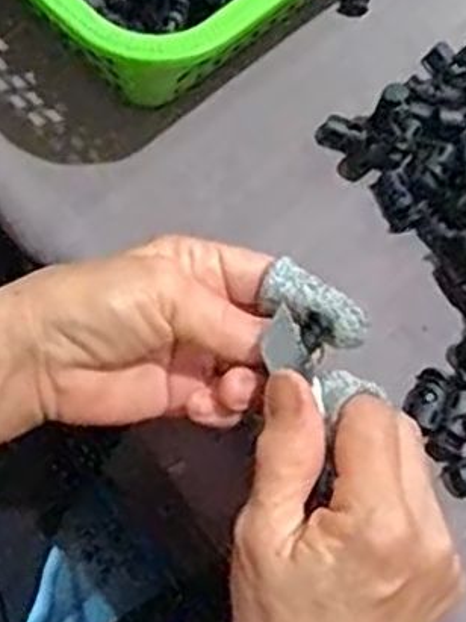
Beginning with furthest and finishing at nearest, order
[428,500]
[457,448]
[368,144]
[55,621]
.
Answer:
1. [55,621]
2. [368,144]
3. [457,448]
4. [428,500]

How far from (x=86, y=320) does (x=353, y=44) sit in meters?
0.225

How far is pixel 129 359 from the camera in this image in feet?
1.118

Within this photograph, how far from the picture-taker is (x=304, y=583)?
12.32 inches

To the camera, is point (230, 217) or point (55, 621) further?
point (55, 621)

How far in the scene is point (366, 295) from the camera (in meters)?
0.412

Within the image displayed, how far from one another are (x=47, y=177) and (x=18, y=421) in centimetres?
12.4

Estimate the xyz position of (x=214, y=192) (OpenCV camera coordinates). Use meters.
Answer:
(-0.009, -0.054, 0.425)

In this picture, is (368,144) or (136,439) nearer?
(368,144)

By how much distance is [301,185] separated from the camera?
0.433 meters

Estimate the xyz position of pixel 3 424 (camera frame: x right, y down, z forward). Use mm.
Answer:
(-83, 41, 339)

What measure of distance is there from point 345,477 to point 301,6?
0.258 m

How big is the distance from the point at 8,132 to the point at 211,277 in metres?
0.132

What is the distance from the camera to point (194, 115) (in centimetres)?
44.1

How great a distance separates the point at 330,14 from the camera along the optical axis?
0.476 metres

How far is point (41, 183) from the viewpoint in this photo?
1.358 ft

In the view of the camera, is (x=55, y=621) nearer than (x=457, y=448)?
No

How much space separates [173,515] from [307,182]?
0.207m

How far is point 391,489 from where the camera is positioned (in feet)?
1.031

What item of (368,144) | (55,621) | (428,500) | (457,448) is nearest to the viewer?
(428,500)

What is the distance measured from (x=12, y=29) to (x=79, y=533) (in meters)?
0.265

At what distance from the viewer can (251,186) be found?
430 millimetres

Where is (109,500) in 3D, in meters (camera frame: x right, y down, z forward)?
(-0.068, 0.102, 0.518)
